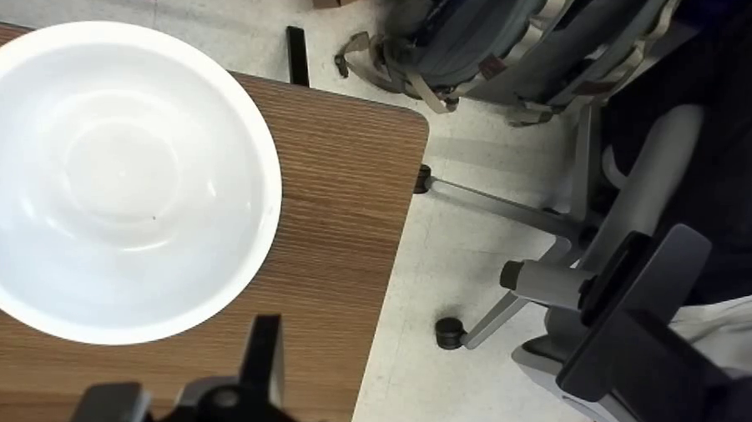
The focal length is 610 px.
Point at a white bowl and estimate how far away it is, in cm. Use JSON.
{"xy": [106, 174], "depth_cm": 43.9}
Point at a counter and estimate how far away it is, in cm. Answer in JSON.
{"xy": [345, 213], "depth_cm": 49.6}
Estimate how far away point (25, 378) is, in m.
0.484
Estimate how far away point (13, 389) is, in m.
0.484
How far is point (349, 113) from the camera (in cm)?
47.0
